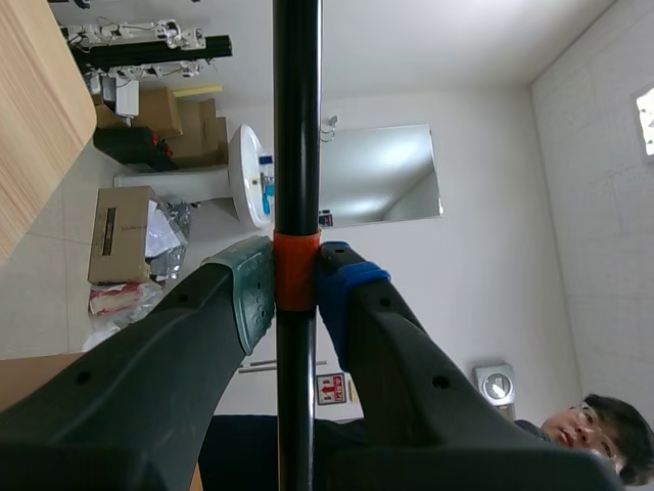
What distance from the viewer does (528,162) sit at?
8.054ft

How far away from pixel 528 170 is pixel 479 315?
3.096 ft

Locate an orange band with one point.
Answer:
(296, 273)

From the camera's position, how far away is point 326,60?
212.5 centimetres

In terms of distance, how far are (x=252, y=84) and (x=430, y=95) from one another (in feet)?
3.614

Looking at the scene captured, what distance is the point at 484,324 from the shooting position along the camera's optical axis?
2.391 meters

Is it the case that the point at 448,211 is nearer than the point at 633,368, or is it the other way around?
the point at 633,368

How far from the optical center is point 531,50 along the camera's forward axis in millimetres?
2108

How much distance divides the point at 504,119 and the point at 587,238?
88.2 cm

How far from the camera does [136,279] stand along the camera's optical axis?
1836 millimetres

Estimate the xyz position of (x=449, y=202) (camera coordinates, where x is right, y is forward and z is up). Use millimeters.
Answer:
(709, 2458, 252)

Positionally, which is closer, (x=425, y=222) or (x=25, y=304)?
(x=25, y=304)

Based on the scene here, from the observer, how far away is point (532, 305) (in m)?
2.391

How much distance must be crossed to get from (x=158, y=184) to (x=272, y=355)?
115.9 centimetres

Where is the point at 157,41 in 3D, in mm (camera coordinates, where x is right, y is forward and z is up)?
(-724, 1629, 831)

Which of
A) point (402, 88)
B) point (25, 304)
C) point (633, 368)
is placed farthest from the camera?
point (402, 88)

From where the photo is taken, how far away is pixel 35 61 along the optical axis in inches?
17.10

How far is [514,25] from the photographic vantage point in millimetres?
1899
